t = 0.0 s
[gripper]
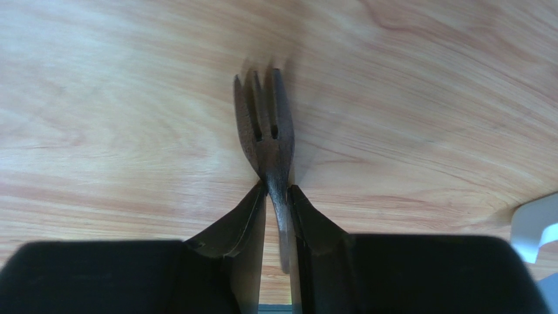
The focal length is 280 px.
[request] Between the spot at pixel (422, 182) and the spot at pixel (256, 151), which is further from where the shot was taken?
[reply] The spot at pixel (422, 182).
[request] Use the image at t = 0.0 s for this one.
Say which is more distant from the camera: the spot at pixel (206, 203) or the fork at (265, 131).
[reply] The spot at pixel (206, 203).
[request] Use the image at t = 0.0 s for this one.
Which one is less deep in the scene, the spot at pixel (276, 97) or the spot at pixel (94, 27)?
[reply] The spot at pixel (94, 27).
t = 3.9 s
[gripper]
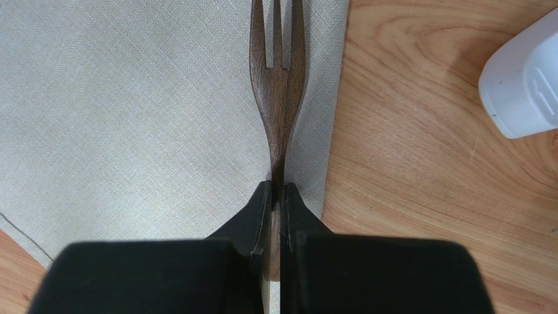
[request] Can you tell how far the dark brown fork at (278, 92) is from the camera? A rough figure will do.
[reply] About 13 centimetres.
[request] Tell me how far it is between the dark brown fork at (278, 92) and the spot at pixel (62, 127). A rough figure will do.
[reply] About 14 centimetres.
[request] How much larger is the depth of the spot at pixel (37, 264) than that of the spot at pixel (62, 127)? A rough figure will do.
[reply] About 6 centimetres.
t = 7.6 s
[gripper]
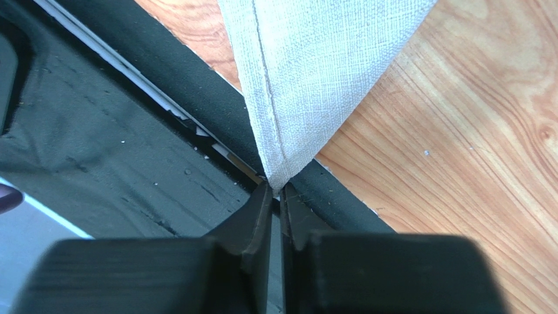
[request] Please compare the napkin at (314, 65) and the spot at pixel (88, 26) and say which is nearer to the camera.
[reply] The napkin at (314, 65).
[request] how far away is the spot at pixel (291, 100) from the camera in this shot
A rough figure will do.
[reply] About 12 centimetres.
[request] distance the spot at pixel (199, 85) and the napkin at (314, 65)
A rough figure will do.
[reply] About 6 centimetres.
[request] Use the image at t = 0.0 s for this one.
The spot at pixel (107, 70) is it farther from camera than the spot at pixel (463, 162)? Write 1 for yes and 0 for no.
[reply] 0
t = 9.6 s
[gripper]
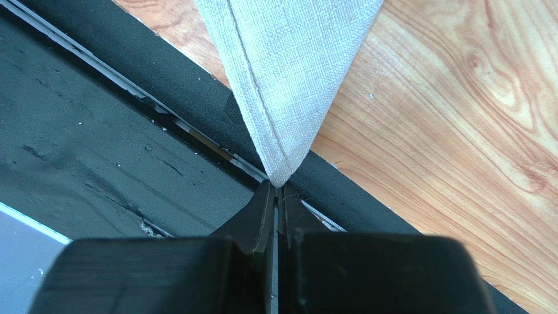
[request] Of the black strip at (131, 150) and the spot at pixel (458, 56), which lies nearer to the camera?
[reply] The spot at pixel (458, 56).
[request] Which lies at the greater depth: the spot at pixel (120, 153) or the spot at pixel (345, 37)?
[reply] The spot at pixel (120, 153).
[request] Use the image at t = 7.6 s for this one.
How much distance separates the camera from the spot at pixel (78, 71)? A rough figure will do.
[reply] About 13 centimetres.
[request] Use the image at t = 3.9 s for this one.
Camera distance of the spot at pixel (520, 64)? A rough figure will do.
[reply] About 10 centimetres.
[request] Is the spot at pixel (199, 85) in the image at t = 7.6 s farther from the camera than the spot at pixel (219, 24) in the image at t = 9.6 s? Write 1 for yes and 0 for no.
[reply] 1
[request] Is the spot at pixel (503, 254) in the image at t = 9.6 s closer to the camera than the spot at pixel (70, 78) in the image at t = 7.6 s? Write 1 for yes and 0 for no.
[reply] 0
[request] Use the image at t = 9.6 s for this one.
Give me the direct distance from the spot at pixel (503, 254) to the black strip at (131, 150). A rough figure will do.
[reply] About 22 centimetres.
